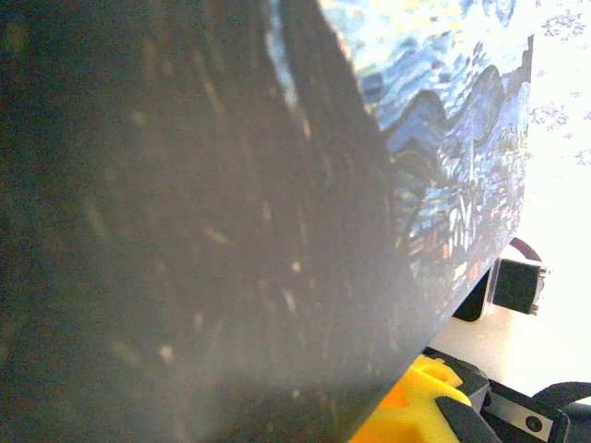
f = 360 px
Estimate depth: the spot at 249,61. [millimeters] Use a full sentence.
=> In camera coordinates, the spot at 249,61 has a depth of 43 millimetres.
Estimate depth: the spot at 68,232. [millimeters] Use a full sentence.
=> In camera coordinates, the spot at 68,232 has a depth of 34 millimetres.
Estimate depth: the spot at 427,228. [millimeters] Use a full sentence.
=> In camera coordinates, the spot at 427,228 has a depth of 76 millimetres.
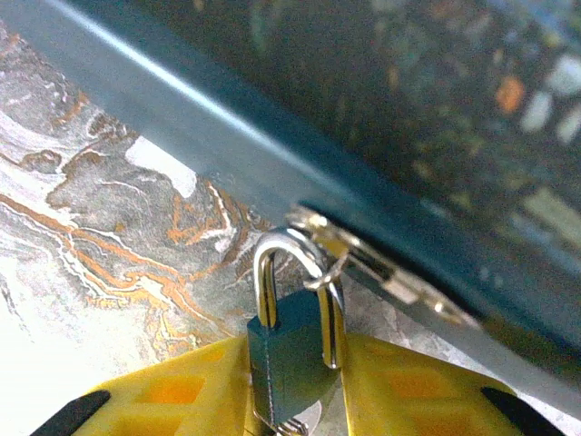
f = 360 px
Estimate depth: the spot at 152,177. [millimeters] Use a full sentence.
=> In camera coordinates, the spot at 152,177 has a depth of 98 millimetres.
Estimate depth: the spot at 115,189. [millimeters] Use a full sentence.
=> In camera coordinates, the spot at 115,189 has a depth of 96 millimetres.
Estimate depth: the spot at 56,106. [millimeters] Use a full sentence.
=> In camera coordinates, the spot at 56,106 has a depth of 97 millimetres.
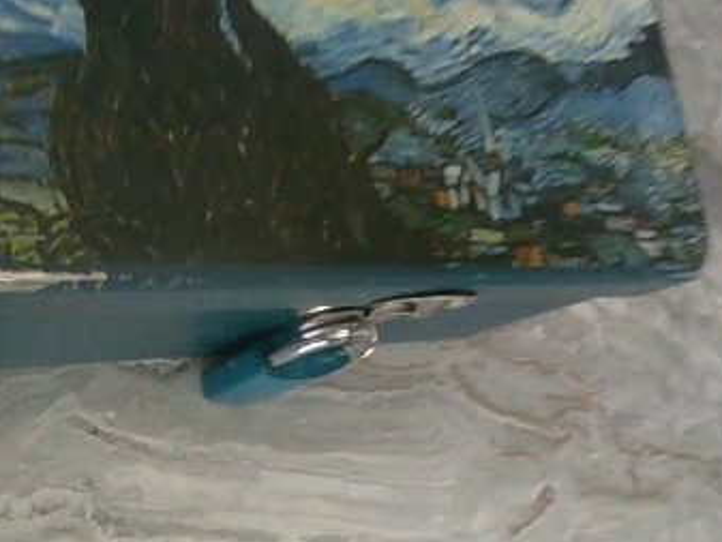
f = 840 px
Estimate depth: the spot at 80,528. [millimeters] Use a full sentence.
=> In camera coordinates, the spot at 80,528 has a depth of 164 millimetres.
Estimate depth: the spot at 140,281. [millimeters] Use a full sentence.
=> In camera coordinates, the spot at 140,281 has a depth of 107 millimetres.
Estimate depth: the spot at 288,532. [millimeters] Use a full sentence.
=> In camera coordinates, the spot at 288,532 has a depth of 193 millimetres.
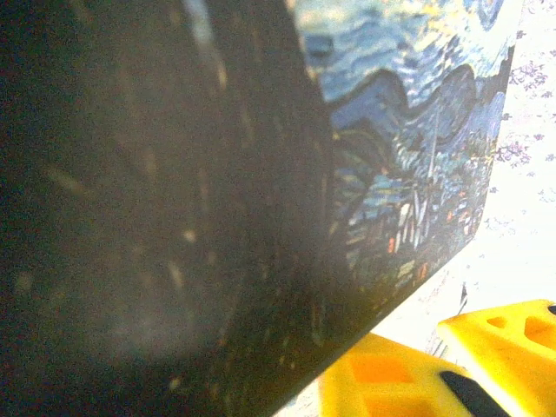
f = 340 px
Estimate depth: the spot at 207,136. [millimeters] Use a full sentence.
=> In camera coordinates, the spot at 207,136 has a depth of 30 millimetres.
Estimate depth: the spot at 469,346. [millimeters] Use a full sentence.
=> In camera coordinates, the spot at 469,346 has a depth of 99 millimetres.
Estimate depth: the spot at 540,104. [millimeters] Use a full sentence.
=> In camera coordinates, the spot at 540,104 has a depth of 483 millimetres.
